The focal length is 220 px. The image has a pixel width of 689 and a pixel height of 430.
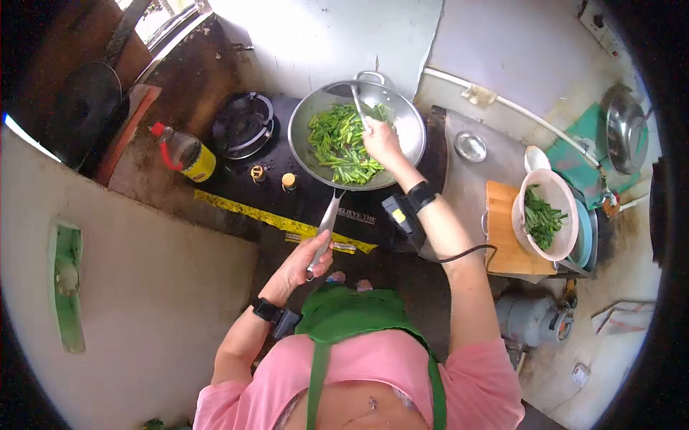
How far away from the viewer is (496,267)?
497 millimetres

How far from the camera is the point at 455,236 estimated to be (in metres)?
0.309

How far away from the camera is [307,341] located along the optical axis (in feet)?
0.795

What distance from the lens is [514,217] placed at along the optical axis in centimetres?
46.2

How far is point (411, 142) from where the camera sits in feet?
1.775

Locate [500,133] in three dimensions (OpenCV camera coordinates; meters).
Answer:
(0.657, -0.307, 0.620)

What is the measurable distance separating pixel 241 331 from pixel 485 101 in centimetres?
87.0

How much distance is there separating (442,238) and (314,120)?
46.7 centimetres

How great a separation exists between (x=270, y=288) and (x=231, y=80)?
2.459 feet

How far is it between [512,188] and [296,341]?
0.748 m

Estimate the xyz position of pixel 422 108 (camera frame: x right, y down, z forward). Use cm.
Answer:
(33.1, -37.6, 67.4)

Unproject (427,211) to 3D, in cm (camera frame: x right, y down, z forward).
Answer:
(15.1, -0.3, 31.8)

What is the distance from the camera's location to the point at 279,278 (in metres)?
0.392

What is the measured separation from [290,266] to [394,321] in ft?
1.001

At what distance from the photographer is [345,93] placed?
0.584 m

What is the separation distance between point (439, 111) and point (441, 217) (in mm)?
542

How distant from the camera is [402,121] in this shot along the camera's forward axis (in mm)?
553

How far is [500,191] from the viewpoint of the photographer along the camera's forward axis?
0.540 meters
